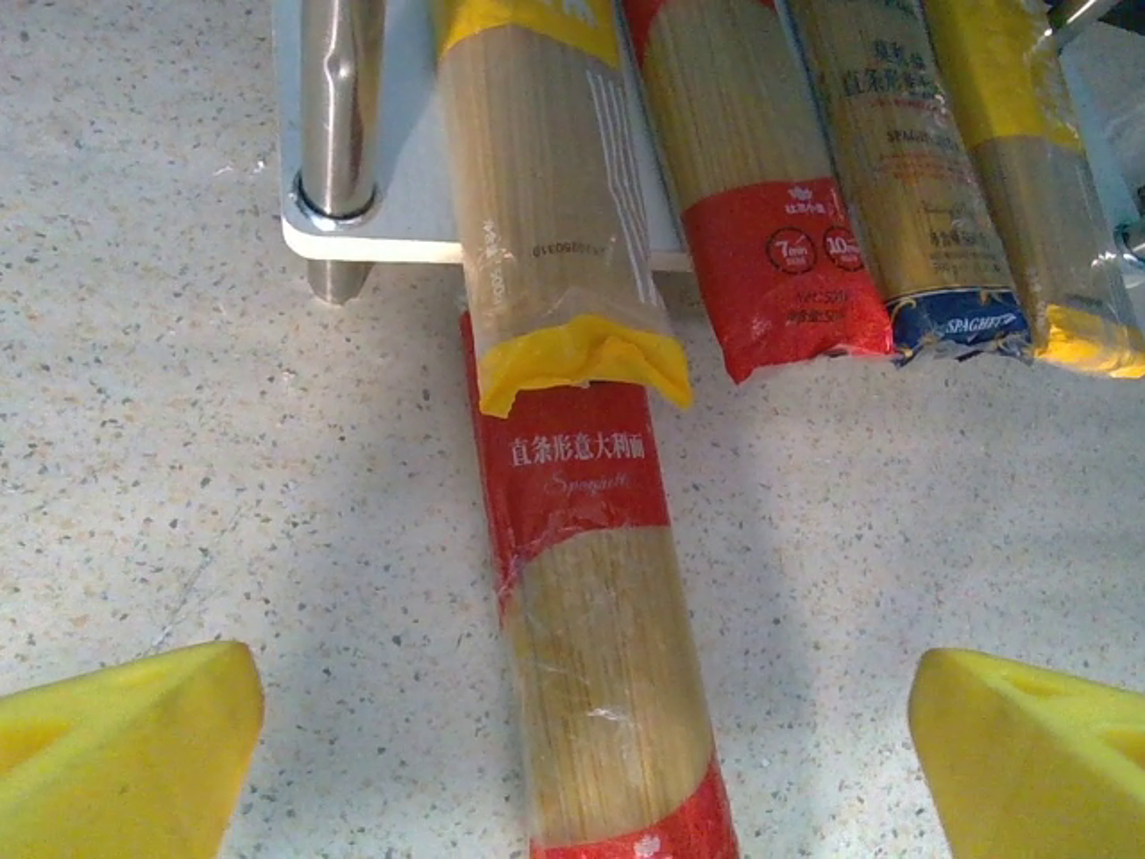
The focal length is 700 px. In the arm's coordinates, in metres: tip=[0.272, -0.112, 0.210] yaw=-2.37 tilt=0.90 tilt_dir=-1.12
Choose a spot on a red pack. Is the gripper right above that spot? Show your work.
Red pack: pixel (789, 294)
Going straight down, the gripper lands at: (397, 688)
Error right in the image: about 0.123 m
Error up in the image: about 0.144 m
Image right, in the arm's axes = (cos(yaw), sin(yaw)) = (cos(-2.37), sin(-2.37)) = (-0.717, -0.697)
Image up, in the arm's axes = (-sin(yaw), cos(yaw)) = (0.697, -0.717)
Move = error right * image right + error up * image up = 0.123 * (-0.717, -0.697) + 0.144 * (0.697, -0.717) = (0.012, -0.189) m
Goal = tip + move = (0.272, -0.112) + (0.012, -0.189) = (0.284, -0.301) m
Length of the move = sqrt(0.012^2 + (-0.189)^2) = 0.189 m
Lined up (within 0.02 m)? 0.189 >= 0.02, so no
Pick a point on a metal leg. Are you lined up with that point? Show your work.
Metal leg: pixel (344, 31)
Going straight down, the gripper lands at: (397, 688)
Error right in the image: about -0.047 m
Error up in the image: about 0.158 m
Image right, in the arm's axes = (cos(yaw), sin(yaw)) = (cos(-2.37), sin(-2.37)) = (-0.717, -0.697)
Image up, in the arm's axes = (-sin(yaw), cos(yaw)) = (0.697, -0.717)
Move = error right * image right + error up * image up = -0.047 * (-0.717, -0.697) + 0.158 * (0.697, -0.717) = (0.144, -0.081) m
Goal = tip + move = (0.272, -0.112) + (0.144, -0.081) = (0.416, -0.193) m
Length of the move = sqrt(0.144^2 + (-0.081)^2) = 0.165 m
Lined up (within 0.02 m)? 0.165 >= 0.02, so no
